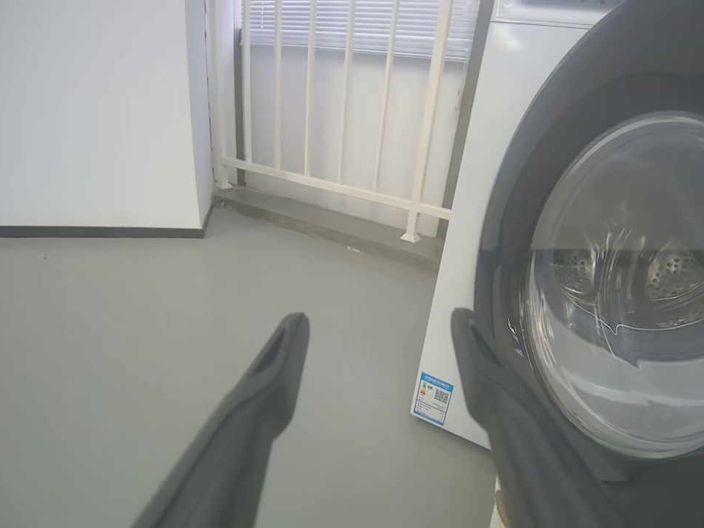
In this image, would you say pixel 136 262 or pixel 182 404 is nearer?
pixel 182 404

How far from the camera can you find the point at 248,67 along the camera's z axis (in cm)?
150.7

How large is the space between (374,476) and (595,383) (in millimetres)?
384

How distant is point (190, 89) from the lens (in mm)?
1219

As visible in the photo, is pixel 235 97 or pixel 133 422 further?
pixel 235 97

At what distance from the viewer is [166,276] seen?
1.168 m

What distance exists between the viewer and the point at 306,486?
0.592 m

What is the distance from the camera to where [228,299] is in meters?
1.068

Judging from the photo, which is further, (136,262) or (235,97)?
(235,97)

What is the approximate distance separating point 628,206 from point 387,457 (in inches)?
21.66

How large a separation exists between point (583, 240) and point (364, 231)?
1042mm

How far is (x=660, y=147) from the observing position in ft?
1.231

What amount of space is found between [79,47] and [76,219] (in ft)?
1.845

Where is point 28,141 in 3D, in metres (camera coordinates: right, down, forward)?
(-1.034, -0.392, 1.214)

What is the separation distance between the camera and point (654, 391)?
1.569 ft

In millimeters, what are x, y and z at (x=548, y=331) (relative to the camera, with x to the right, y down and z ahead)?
(290, 101, 514)

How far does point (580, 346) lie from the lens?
1.673ft

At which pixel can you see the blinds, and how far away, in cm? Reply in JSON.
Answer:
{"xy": [372, 28], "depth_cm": 122.0}
